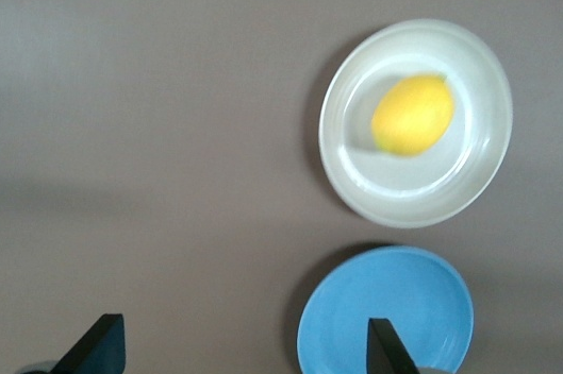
| fingertip-to-plate seen at column 419, row 190 distance | 31.3 cm |
| shift to point the jaws at the lemon | right 13.1 cm / up 10.2 cm |
| forward gap from fingertips along the gripper's pointing direction to the lemon | 20.3 cm |
